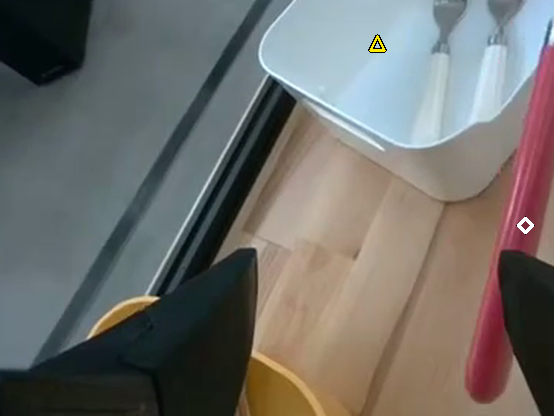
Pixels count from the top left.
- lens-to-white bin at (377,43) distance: 34.4 cm
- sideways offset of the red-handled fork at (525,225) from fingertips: right by 4.1 cm
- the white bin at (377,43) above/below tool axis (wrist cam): up by 3.0 cm
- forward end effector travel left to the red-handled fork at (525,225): 2.4 cm
